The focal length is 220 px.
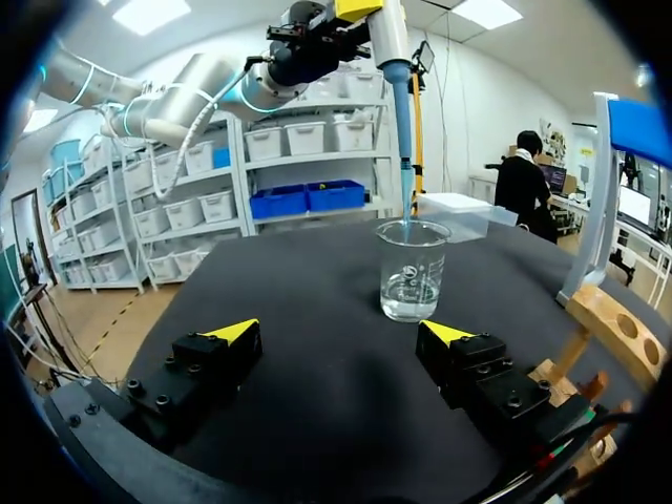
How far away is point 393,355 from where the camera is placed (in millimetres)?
158

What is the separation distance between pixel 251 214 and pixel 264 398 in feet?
5.258

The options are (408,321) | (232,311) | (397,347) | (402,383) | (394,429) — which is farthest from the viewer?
(232,311)

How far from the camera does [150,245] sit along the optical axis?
1.657 meters

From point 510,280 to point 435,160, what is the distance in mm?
2313

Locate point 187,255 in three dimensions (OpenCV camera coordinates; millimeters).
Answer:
(-1281, 85, 1535)

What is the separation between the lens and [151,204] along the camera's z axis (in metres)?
1.734

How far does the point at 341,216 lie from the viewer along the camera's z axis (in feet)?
6.764

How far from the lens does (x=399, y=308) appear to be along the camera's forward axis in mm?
190

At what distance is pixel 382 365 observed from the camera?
0.150 m

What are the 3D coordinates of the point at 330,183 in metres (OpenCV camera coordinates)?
(-0.098, -0.587, 2.034)

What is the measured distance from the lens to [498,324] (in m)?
0.164

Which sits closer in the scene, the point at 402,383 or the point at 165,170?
the point at 402,383

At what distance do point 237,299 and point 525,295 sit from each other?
35.0 cm

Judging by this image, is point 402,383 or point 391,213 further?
point 391,213

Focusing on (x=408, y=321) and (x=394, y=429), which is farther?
(x=408, y=321)

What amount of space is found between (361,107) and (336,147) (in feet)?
1.312

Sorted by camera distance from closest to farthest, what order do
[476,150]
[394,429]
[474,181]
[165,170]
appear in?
[394,429] → [165,170] → [474,181] → [476,150]

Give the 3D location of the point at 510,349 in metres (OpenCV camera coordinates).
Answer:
(0.147, 0.089, 0.133)

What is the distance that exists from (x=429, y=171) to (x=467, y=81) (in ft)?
4.736

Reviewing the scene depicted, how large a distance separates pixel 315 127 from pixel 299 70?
1377 mm

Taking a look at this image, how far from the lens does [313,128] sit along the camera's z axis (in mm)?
1418

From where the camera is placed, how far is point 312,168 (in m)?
2.039
